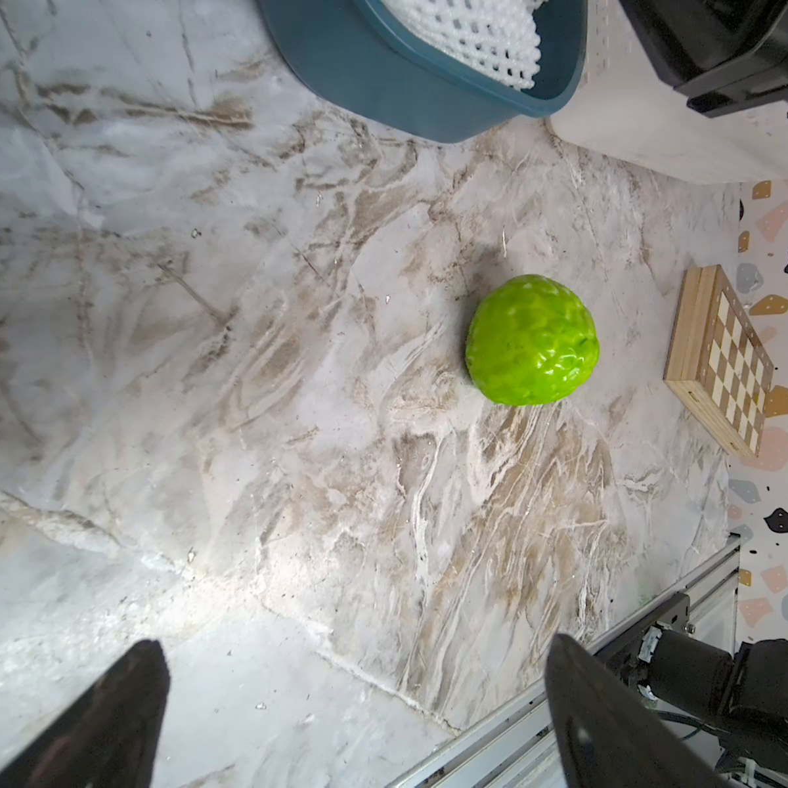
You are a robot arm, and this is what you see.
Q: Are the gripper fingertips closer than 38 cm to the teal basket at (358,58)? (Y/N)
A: Y
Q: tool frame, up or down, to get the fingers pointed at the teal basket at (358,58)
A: up
